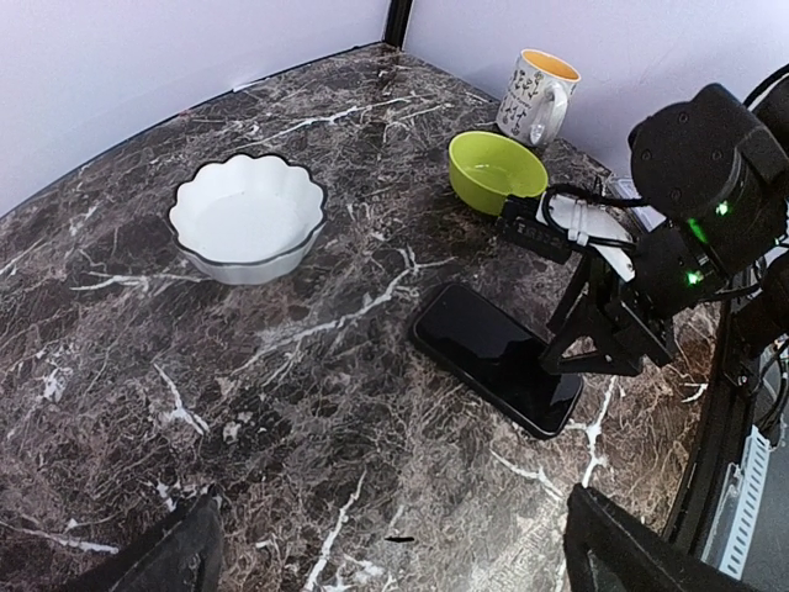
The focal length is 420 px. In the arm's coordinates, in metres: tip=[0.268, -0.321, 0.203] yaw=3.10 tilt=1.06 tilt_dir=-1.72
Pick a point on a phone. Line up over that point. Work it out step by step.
Phone: pixel (461, 329)
Where the gripper would land: (339, 549)
Offset right in the image ≈ 0.093 m
Offset up in the image ≈ 0.172 m
Image right, in the arm's axes = (cos(yaw), sin(yaw)) = (cos(3.10), sin(3.10)) = (-0.999, 0.042)
Image up, in the arm's axes = (-sin(yaw), cos(yaw)) = (-0.042, -0.999)
Move = offset right × image right + offset up × image up = 0.093 × (-0.999, 0.042) + 0.172 × (-0.042, -0.999) = (-0.100, -0.168) m
Goal = tip + move = (0.268, -0.321) + (-0.100, -0.168) = (0.168, -0.489) m
Length of the move = √((-0.100)² + (-0.168)²) = 0.196 m
Lined up already (within 0.02 m)? 0.196 ≥ 0.02, so no
